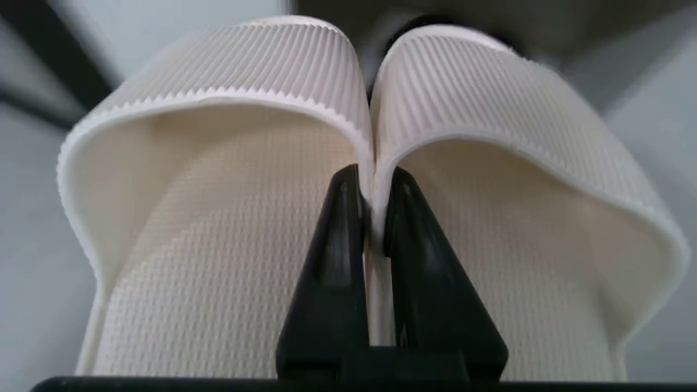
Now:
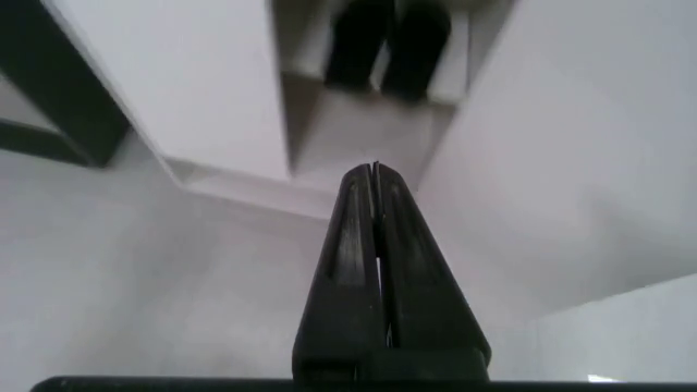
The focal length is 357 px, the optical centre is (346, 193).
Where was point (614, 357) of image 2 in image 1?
out of view
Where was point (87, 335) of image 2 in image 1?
[68, 331]
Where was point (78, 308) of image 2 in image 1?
[67, 298]
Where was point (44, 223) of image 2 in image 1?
[56, 199]
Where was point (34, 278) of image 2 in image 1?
[33, 256]
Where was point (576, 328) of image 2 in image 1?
out of view
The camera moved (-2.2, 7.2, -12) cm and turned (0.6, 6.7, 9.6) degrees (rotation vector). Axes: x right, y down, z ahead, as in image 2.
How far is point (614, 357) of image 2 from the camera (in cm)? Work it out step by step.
Same point in image 1: out of view, so can't triangulate
Estimated depth ≈ 75.4 cm
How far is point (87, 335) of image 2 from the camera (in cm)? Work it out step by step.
Same point in image 1: (68, 331)
Lens distortion: small
Without the rotation = (68, 331) rotated by (-0.6, -6.7, -9.6) degrees = (24, 403)
Parallax in y = 403 - 335 = 68 px
Pixels from centre = 403 - 193 = 210 px
Depth = (focal length · move down - pixels from centre · move ahead) / parallax = (357 · 7.2 - 210 · (-12)) / 68 = (2570.4 - (-2520)) / 68 = 5090.4 / 68 = 74.9 cm
